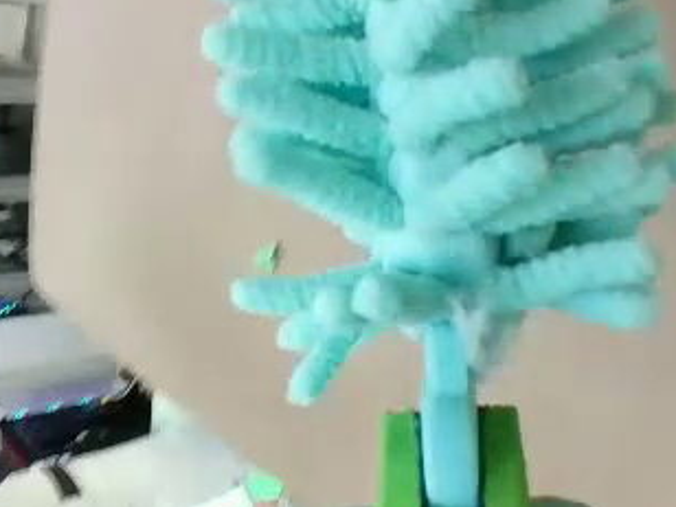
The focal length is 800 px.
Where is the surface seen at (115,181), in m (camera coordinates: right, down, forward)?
(-0.192, -0.062, 0.668)

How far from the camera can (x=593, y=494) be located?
0.363 meters

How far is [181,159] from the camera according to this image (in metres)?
0.587

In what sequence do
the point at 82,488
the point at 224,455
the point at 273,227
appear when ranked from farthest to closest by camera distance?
the point at 224,455 > the point at 82,488 > the point at 273,227

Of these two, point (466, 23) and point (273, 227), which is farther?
point (273, 227)

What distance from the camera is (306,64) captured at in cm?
12.4

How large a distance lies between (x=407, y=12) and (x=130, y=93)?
1.849 ft

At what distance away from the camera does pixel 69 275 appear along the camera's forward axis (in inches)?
29.77

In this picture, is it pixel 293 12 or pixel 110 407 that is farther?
pixel 110 407

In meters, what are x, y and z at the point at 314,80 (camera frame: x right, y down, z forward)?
(-0.004, -0.028, 0.125)

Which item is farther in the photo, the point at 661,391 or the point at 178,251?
the point at 178,251

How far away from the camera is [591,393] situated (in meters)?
0.361

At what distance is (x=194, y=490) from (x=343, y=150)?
0.695 m

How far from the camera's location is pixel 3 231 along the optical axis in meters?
2.140

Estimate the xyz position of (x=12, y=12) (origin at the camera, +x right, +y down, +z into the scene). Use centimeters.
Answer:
(-131.7, -97.1, 294.1)

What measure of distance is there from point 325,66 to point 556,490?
316 millimetres

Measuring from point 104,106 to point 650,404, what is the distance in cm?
52.0

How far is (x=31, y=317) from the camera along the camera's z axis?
2.138 meters

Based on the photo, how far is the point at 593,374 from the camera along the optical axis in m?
0.359

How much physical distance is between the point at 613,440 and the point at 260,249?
0.267m

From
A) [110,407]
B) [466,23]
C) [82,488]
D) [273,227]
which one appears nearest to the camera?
[466,23]

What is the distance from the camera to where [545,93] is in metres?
0.113
